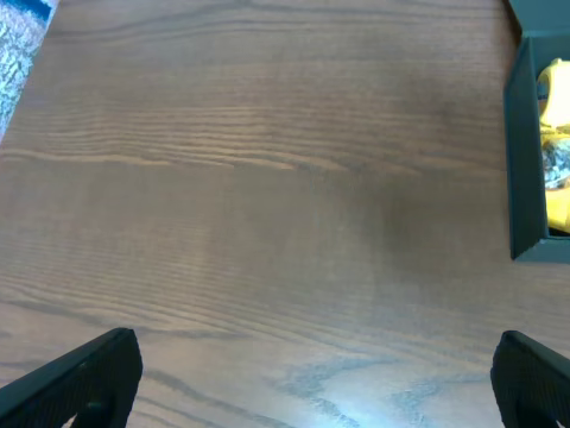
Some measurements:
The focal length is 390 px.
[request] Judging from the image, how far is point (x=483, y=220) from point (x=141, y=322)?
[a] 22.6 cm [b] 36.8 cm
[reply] b
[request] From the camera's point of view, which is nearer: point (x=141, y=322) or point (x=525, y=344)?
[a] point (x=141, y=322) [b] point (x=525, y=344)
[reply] b
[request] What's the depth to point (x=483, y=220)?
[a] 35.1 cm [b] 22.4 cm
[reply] a
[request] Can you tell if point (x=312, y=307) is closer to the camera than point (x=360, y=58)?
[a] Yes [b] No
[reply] a
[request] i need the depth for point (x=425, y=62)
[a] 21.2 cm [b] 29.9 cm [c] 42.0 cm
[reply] c
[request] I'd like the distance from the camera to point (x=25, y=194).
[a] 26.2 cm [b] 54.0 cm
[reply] b
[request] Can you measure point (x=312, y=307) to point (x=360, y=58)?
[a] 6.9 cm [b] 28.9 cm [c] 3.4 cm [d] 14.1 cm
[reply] b
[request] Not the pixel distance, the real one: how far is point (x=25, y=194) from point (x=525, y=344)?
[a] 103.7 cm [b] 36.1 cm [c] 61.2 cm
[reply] c
